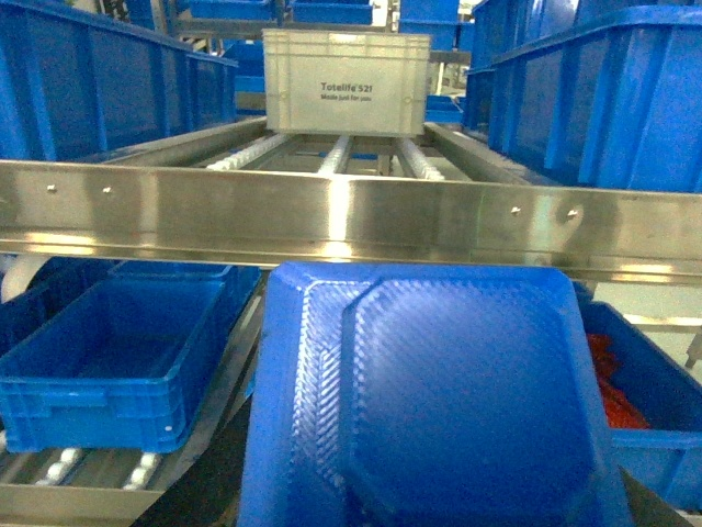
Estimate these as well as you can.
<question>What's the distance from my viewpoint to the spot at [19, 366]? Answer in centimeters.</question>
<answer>81.3 centimeters</answer>
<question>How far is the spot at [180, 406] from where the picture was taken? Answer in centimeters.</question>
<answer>80.4 centimeters</answer>
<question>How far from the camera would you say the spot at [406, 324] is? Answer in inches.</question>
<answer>2.7 inches</answer>
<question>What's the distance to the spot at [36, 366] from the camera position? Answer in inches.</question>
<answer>33.8 inches</answer>
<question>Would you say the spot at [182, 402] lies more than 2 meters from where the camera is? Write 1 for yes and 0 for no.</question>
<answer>0</answer>
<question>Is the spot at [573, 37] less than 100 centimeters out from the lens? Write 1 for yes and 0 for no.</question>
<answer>1</answer>
